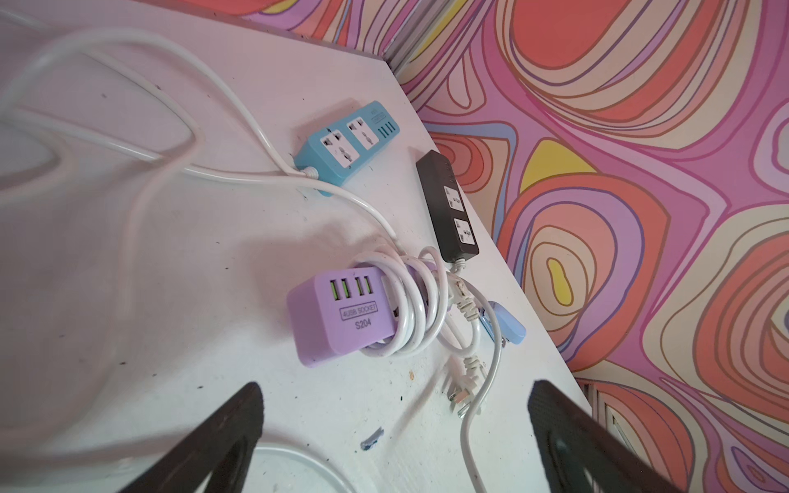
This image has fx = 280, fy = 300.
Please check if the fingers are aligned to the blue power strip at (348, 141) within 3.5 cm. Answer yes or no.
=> no
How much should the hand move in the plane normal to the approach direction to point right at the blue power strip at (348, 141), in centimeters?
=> 5.0 cm left and 4.6 cm up
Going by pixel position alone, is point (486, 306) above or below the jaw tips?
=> above
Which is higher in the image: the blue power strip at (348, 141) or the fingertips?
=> the blue power strip at (348, 141)
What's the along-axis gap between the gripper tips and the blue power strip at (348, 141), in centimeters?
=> 24.4 cm
